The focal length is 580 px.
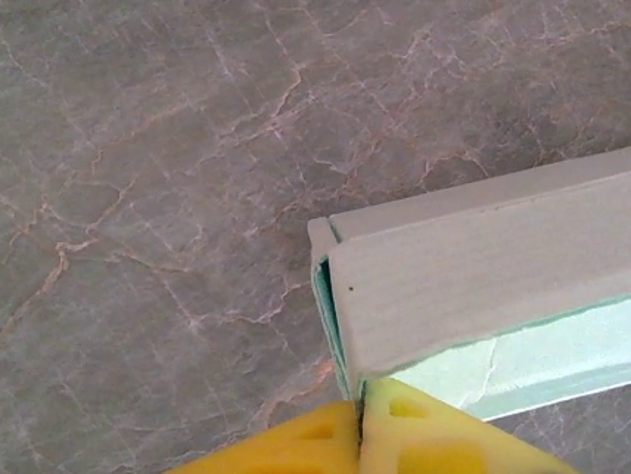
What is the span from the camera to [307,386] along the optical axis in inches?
8.69

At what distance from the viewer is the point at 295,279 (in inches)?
8.53

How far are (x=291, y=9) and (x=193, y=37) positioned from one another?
0.036 meters

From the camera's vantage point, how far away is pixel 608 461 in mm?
226

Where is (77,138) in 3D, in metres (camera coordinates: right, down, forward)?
(-0.085, -0.035, 0.210)

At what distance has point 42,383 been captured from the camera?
219mm

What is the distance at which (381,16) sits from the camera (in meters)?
0.208

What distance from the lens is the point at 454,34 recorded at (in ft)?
0.684

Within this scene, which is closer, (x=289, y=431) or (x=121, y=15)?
(x=289, y=431)

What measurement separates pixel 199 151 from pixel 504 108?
114 mm

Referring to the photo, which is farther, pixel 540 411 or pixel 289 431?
pixel 540 411

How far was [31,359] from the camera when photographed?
0.218 metres

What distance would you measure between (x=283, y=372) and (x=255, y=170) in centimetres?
7.6

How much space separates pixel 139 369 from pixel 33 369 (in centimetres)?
3.8

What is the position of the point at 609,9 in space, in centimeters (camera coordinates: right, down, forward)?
(11.2, -8.6, 20.8)

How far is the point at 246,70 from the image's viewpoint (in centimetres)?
20.9

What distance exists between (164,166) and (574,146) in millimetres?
153

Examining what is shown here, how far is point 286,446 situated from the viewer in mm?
75

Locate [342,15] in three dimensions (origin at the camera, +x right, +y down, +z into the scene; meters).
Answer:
(0.010, -0.081, 0.207)

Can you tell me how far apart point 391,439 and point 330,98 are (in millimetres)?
156
